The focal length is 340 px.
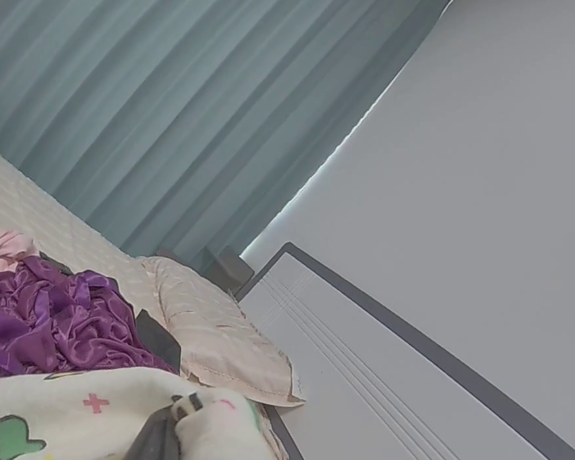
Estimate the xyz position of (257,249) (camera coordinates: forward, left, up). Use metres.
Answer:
(1.707, 0.146, -0.098)

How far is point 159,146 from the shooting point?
144.5 cm

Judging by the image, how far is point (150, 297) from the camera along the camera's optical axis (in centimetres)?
93.7

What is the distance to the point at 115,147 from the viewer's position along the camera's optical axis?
1352 millimetres

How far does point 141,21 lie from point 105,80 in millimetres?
312

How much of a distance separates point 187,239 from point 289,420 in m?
1.060

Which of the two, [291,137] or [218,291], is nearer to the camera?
[218,291]

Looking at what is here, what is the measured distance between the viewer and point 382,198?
1338mm

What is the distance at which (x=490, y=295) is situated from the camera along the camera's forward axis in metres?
0.808

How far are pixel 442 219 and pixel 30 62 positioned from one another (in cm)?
168.6

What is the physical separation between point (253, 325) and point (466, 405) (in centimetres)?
78.0

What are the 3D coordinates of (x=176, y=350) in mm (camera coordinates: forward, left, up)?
(637, 213, -246)

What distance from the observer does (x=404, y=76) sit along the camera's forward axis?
1.838 m

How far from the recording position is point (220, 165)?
161.2 cm

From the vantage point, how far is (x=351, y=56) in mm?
1757

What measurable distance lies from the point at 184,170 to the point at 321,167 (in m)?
0.721

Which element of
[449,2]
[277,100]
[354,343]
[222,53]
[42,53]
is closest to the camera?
[354,343]

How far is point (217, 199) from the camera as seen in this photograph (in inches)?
65.28

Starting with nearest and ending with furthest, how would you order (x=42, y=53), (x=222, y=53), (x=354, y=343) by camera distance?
(x=354, y=343)
(x=42, y=53)
(x=222, y=53)

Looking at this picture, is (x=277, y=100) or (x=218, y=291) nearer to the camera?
(x=218, y=291)

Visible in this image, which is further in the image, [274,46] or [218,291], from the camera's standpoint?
[274,46]

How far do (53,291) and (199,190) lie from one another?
1266 mm

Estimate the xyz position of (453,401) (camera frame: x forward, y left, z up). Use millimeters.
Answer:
(689, -376, -357)
